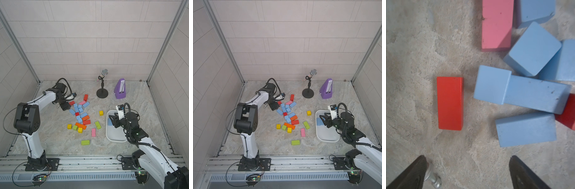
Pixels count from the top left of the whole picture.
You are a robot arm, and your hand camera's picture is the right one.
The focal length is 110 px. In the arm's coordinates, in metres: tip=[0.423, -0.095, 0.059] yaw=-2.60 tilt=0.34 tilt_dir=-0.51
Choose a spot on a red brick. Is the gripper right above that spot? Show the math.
Red brick: pixel (450, 102)
Going straight down, the gripper lands at: (474, 133)
Gap right in the image ≈ -0.027 m
Gap up in the image ≈ 0.041 m
Image right, in the arm's axes = (cos(yaw), sin(yaw)) = (cos(-2.60), sin(-2.60)) = (-0.857, -0.516)
Image up, in the arm's axes = (-sin(yaw), cos(yaw)) = (0.516, -0.857)
Move = gap right * image right + gap up * image up = -0.027 * (-0.857, -0.516) + 0.041 * (0.516, -0.857) = (0.044, -0.021) m
Target = tip + move = (0.423, -0.095) + (0.044, -0.021) = (0.467, -0.116) m
Length of the move = sqrt(0.044^2 + (-0.021)^2) = 0.049 m
Lined up (within 0.02 m)? 0.049 >= 0.02, so no
